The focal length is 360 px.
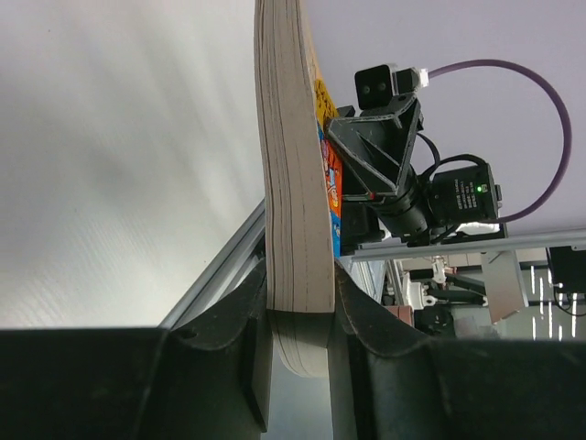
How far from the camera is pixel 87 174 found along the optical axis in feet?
0.915

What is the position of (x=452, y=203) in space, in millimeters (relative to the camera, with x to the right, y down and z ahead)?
(152, -16, 349)

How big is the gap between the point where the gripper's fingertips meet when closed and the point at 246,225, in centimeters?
35.0

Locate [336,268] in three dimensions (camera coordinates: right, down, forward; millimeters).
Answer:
(14, 17, 127)

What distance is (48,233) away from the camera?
247 millimetres

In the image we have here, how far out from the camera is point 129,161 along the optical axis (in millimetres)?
319

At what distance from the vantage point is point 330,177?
0.837 ft

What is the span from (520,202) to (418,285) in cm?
80.1

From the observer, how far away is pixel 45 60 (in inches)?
10.18

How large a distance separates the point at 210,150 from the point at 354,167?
0.727ft

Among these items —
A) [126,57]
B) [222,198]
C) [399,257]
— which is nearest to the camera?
[126,57]

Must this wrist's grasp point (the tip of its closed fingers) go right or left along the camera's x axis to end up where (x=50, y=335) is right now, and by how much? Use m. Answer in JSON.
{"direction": "left", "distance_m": 0.025}

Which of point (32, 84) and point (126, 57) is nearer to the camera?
point (32, 84)

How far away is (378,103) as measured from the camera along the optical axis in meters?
0.371

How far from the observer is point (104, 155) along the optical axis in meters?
0.296

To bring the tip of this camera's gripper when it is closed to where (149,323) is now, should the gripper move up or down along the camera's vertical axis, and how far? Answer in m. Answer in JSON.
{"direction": "down", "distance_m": 0.073}

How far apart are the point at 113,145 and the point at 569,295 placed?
108.3 cm

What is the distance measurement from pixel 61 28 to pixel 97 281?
19.7 centimetres

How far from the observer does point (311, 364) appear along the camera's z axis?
0.407 feet

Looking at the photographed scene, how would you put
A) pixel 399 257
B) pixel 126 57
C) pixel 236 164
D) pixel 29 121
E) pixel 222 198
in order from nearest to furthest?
1. pixel 29 121
2. pixel 126 57
3. pixel 222 198
4. pixel 236 164
5. pixel 399 257

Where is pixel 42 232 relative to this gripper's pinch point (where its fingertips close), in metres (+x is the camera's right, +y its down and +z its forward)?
(-0.176, -0.011, 0.094)

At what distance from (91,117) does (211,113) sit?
17.6 cm

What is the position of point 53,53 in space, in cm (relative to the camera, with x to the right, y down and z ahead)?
(-18.3, -12.5, 26.5)

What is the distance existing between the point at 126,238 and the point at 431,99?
637 mm

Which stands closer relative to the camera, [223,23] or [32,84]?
[32,84]

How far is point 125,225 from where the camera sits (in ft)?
1.009
